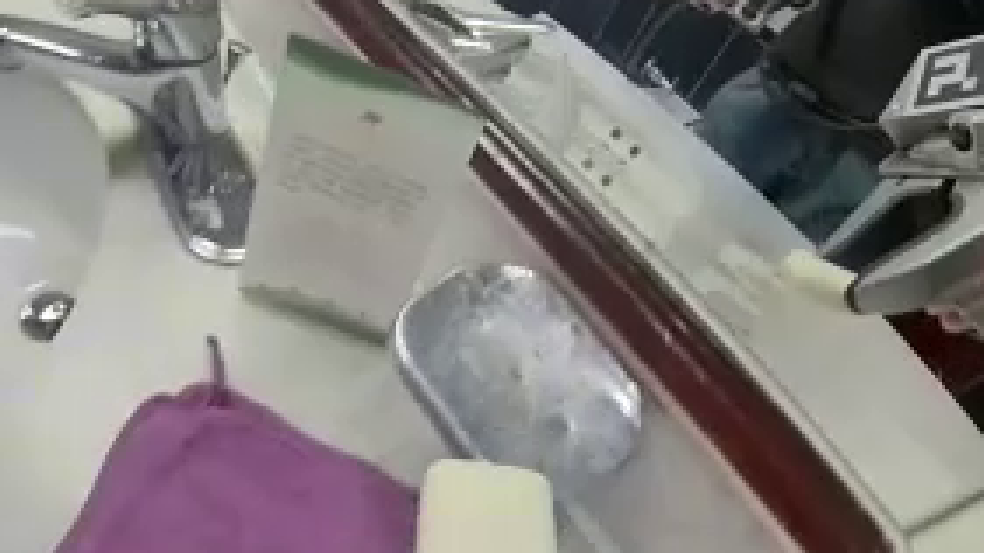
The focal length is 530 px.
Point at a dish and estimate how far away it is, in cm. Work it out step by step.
Position in the image: (516, 369)
Edges: (432, 287), (602, 478)
Apparent size = sqrt((602 - 432)^2 + (478 - 287)^2) = 256 px
Real size: about 10.5 cm
Depth = focal length * real size / apparent size = 530 * 10.5 / 256 = 21.7 cm
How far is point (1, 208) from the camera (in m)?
0.369
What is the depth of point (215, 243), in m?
0.294
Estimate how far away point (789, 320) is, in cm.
50.3
